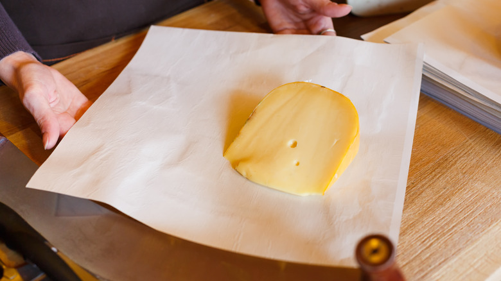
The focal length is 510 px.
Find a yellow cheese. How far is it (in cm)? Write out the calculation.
Position in the image: (297, 140)
Endpoints: (233, 167), (358, 114)
Span in pixels = √((358 − 233)² + (167 − 114)²) = 136 px
Real span ≈ 14.7 cm
Distance = focal length × real span / span in pixels = 510 × 14.7 / 136 = 55.1 cm
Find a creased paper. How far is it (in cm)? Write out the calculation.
Position in the image: (204, 116)
Endpoints: (56, 148), (410, 138)
Span in pixels = √((410 − 56)² + (148 − 138)²) = 354 px
Real span ≈ 40.7 cm
Distance = focal length × real span / span in pixels = 510 × 40.7 / 354 = 58.6 cm
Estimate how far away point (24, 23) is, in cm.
76.0
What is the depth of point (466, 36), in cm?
70.4
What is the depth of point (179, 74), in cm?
68.9
